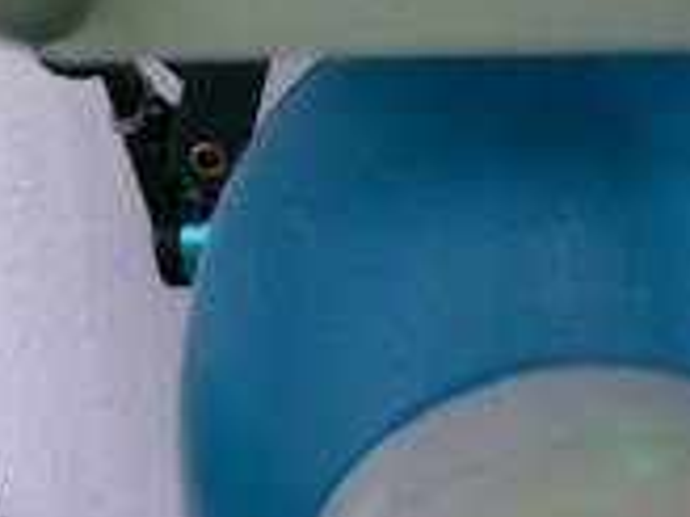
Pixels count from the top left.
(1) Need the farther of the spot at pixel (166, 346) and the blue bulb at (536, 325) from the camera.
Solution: The spot at pixel (166, 346)
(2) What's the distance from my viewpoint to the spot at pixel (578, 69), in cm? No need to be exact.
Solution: 7cm
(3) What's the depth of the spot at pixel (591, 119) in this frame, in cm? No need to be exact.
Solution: 7cm
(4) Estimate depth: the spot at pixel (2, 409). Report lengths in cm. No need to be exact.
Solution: 27cm
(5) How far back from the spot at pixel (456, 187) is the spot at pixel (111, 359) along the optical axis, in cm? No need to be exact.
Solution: 20cm
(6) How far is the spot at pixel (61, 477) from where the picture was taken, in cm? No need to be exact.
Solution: 28cm
